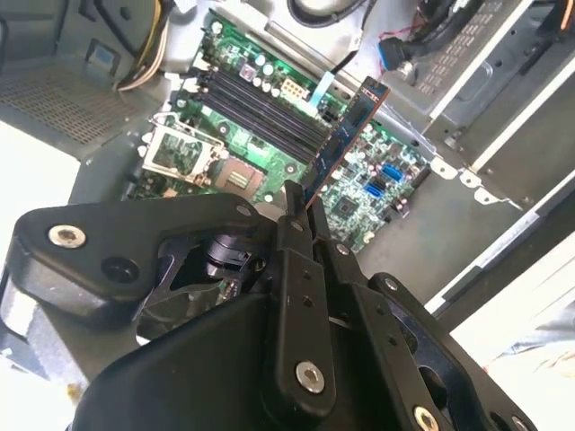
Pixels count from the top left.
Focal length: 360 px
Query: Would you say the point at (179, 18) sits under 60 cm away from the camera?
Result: yes
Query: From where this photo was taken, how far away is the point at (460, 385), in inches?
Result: 3.4 in
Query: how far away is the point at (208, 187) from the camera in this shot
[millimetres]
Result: 365 mm
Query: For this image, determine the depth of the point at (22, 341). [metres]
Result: 0.073 m
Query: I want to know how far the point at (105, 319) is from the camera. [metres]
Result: 0.066 m
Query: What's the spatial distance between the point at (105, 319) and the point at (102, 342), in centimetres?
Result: 0.4 cm
